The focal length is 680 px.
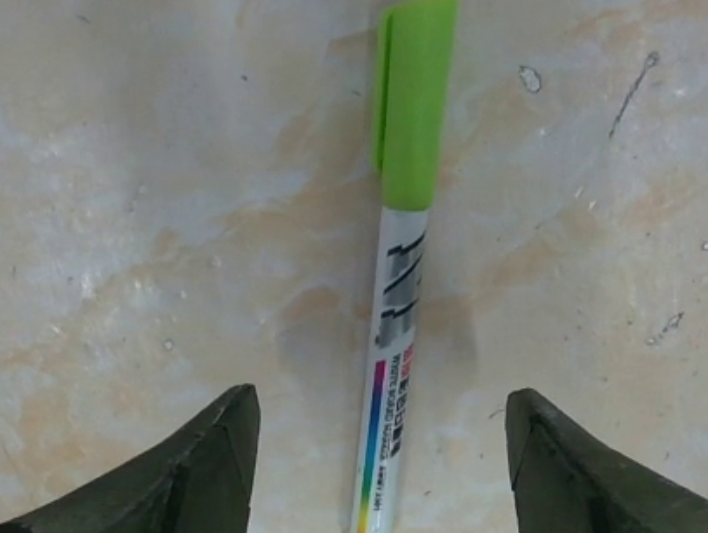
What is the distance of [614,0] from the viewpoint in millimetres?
138

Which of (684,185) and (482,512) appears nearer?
(684,185)

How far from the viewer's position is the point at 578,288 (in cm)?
15.8

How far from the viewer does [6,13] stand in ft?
0.47

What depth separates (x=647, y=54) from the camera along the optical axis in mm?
141

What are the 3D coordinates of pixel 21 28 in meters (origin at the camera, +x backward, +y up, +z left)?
(-0.143, 0.048, 0.067)

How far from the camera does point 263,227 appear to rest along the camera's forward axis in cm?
15.5

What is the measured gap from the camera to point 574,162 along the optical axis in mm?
149

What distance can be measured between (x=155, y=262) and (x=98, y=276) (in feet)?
0.05

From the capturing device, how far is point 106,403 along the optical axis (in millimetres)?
171

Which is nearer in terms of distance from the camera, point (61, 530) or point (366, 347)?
point (61, 530)

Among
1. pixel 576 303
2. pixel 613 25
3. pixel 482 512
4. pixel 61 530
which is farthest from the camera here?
pixel 482 512

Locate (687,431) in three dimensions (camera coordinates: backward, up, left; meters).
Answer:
(-0.171, -0.043, -0.087)

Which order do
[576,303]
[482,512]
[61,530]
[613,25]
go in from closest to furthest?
[61,530], [613,25], [576,303], [482,512]

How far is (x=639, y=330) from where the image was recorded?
16.2 cm

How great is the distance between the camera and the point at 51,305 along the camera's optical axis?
6.39 inches

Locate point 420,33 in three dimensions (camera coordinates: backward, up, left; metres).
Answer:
(-0.133, 0.044, -0.013)

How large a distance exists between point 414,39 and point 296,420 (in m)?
0.10

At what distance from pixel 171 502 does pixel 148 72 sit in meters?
0.09

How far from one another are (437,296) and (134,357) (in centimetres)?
7.5

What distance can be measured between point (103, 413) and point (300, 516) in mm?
58

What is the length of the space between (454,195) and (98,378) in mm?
97

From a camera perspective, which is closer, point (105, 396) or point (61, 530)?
point (61, 530)
